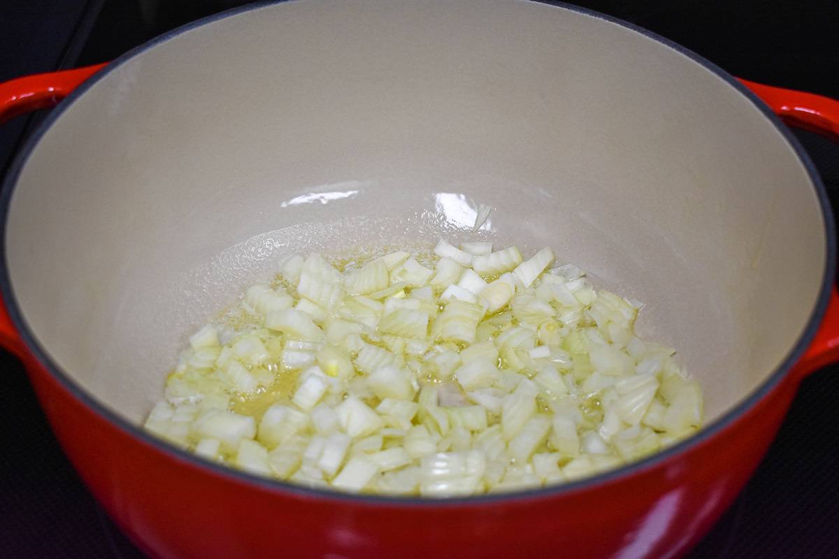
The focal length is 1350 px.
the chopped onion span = 18.3 centimetres
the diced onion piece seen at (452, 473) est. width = 1.3 centimetres
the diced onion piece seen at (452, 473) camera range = 42.0 centimetres
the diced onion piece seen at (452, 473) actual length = 2.1 centimetres
